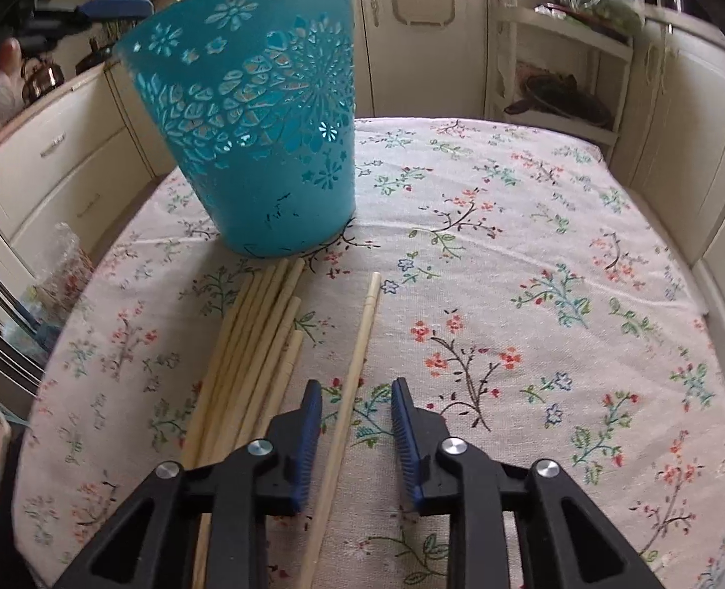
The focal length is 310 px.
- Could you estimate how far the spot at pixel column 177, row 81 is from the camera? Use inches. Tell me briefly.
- I'd estimate 3.5 inches.
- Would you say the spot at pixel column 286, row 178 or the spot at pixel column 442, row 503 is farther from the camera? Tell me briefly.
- The spot at pixel column 286, row 178 is farther.
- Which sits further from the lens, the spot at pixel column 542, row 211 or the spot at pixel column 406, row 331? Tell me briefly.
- Looks like the spot at pixel column 542, row 211.
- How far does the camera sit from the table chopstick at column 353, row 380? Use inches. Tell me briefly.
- Estimated at 5.2 inches.
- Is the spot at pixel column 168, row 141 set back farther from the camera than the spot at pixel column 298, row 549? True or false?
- True
